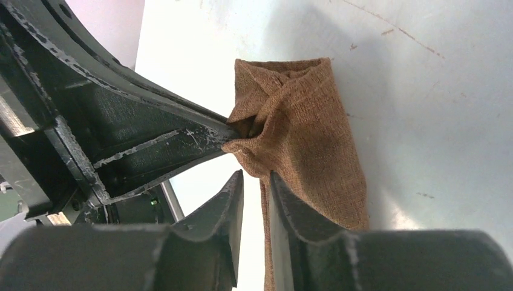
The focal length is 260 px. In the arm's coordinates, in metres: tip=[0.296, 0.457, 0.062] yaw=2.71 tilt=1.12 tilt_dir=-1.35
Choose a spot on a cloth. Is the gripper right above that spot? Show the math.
Cloth: pixel (289, 120)
Spot straight below the gripper: (257, 175)
Gap right in the image ~ 0.022 m
Gap up in the image ~ 0.031 m
Image right, in the arm's axes = (cos(yaw), sin(yaw)) = (cos(2.71), sin(2.71)) = (-0.908, 0.418)
Image up, in the arm's axes = (-sin(yaw), cos(yaw)) = (-0.418, -0.908)
Move = gap right * image right + gap up * image up = 0.022 * (-0.908, 0.418) + 0.031 * (-0.418, -0.908) = (-0.033, -0.019) m
Target = tip + move = (0.296, 0.457) + (-0.033, -0.019) = (0.263, 0.438) m
Length of the move = sqrt((-0.033)**2 + (-0.019)**2) = 0.038 m
Lined up (within 0.02 m)? 0.038 >= 0.02, so no
